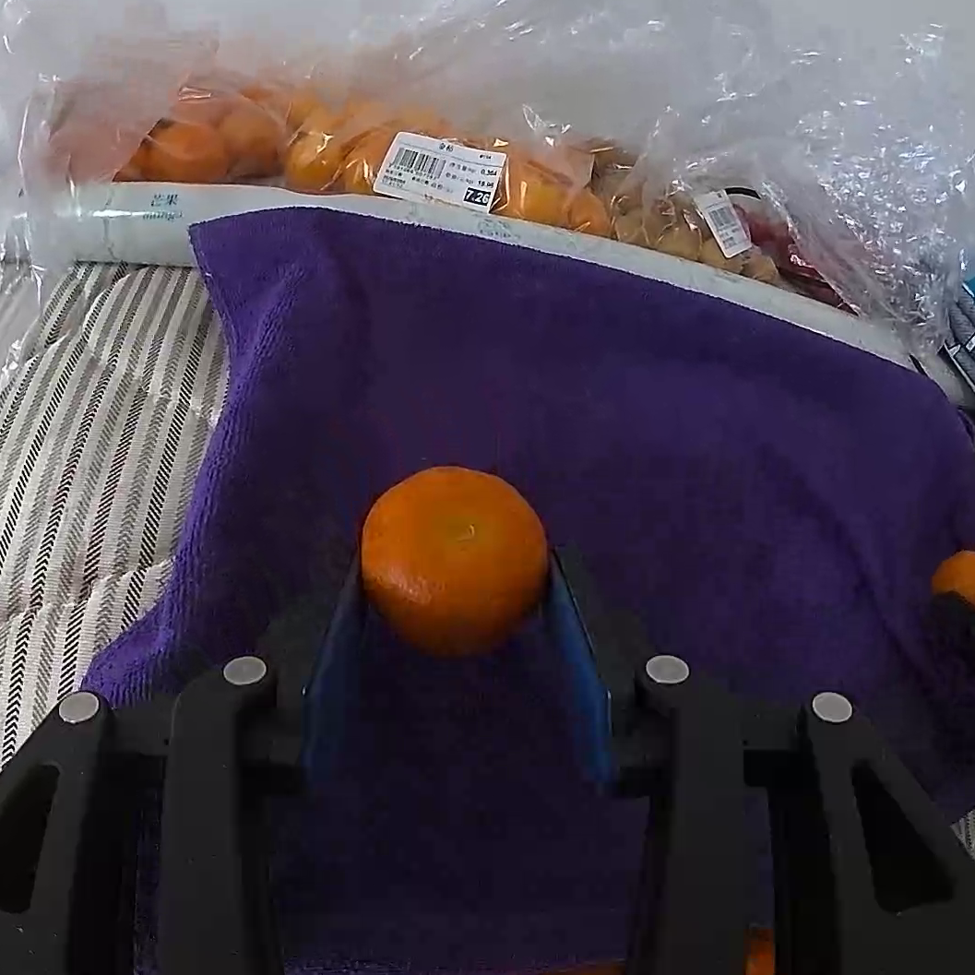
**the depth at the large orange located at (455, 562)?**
10.6 centimeters

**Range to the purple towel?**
19.2 centimeters

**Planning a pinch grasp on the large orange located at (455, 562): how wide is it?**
3.8 centimeters

